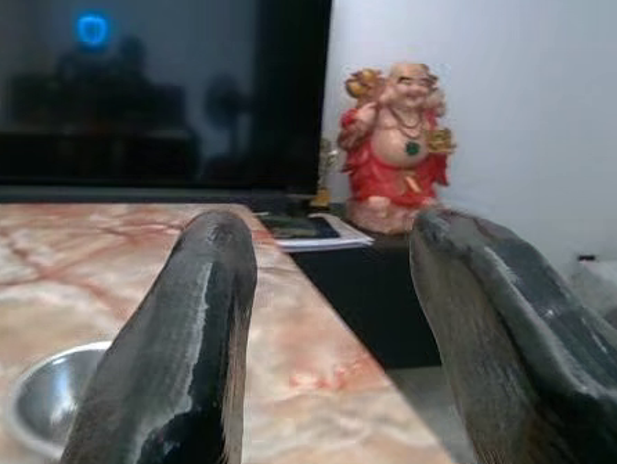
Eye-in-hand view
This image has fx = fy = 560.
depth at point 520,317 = 2.6 in
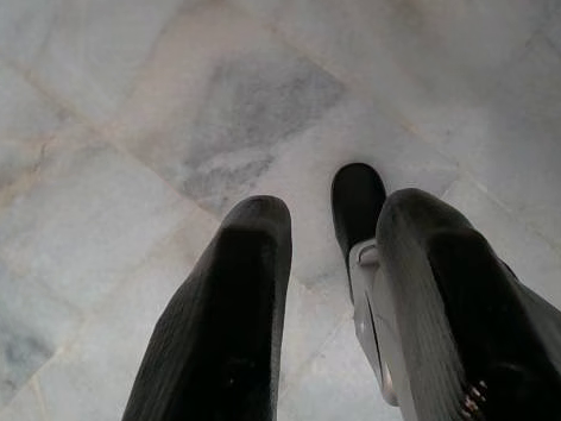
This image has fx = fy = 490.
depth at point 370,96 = 25.3 in
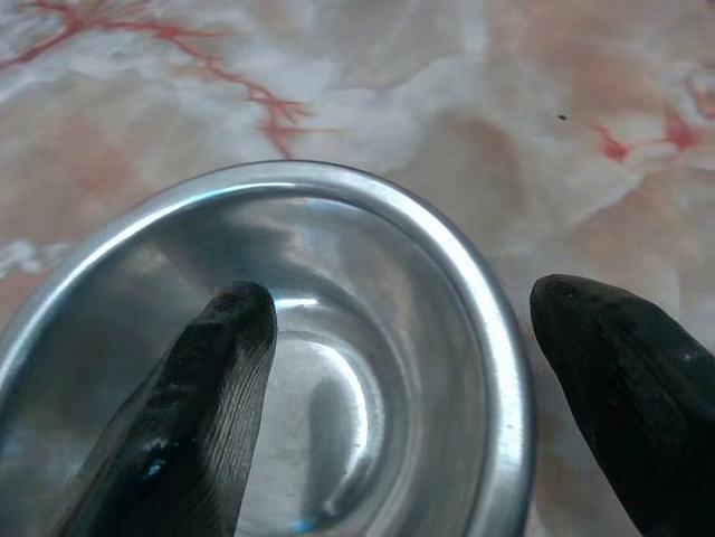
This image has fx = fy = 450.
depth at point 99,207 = 7.9 in
